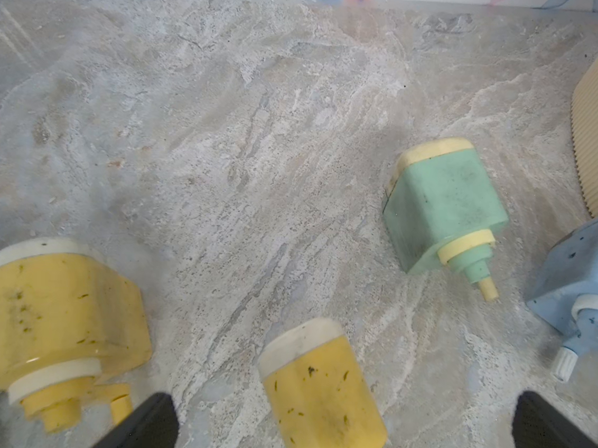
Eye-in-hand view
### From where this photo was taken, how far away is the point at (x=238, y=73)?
13.6 in.

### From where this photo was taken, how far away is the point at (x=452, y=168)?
8.2 in.

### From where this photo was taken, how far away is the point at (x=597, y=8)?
15.3 in.

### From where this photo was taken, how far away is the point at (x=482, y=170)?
8.2 in.

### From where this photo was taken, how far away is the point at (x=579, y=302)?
7.7 in.

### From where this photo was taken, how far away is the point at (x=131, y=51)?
14.1 in.

